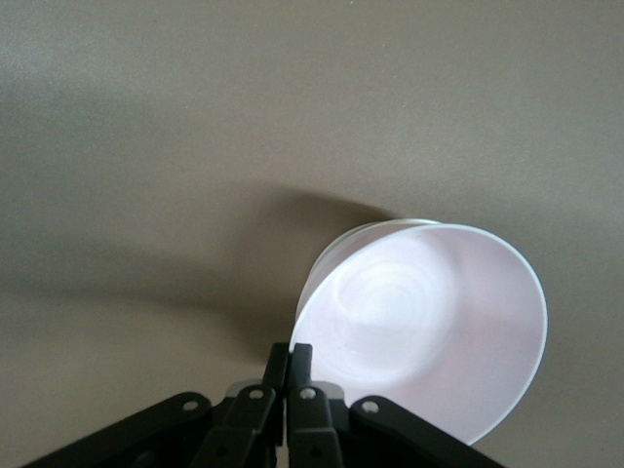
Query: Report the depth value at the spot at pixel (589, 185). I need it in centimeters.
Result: roughly 24.5 centimeters
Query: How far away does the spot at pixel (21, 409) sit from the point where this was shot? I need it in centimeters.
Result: roughly 22.4 centimeters
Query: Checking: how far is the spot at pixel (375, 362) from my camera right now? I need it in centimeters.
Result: roughly 20.8 centimeters
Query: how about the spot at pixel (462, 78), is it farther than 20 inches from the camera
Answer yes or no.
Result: no
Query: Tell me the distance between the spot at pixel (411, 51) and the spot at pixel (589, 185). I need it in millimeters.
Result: roughly 148 millimeters
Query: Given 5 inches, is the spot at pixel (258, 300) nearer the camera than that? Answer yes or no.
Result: no
